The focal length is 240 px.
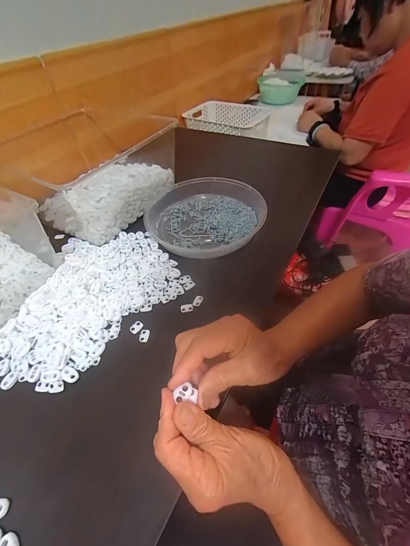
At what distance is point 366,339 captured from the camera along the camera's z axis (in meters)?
0.268

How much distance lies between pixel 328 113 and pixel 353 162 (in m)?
0.379

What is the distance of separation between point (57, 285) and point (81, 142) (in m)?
0.489

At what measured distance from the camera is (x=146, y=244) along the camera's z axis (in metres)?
0.464

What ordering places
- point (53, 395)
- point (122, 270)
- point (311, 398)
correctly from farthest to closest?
point (122, 270) → point (311, 398) → point (53, 395)

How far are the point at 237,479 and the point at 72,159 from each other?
2.582 feet

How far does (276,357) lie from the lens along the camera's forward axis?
0.753 feet

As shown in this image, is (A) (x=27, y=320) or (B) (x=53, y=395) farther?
(A) (x=27, y=320)

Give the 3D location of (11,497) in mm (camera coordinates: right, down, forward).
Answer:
(-188, 219, 233)

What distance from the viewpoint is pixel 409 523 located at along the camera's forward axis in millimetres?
176

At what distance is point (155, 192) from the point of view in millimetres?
540

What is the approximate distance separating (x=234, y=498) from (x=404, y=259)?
0.955ft

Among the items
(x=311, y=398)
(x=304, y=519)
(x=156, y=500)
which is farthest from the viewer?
(x=311, y=398)

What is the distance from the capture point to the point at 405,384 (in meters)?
0.210

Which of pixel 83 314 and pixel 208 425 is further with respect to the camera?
pixel 83 314

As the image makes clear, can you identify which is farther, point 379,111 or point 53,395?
point 379,111

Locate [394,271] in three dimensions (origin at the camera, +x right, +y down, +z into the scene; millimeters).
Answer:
(216, -2, 273)

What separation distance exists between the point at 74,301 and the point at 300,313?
12.63 inches

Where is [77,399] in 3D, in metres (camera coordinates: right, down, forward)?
(-0.155, 0.153, 0.292)

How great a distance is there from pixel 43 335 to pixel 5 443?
122 millimetres

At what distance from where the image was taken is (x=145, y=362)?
320mm

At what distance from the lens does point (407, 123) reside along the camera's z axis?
0.789 m

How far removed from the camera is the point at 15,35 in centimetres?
101.2
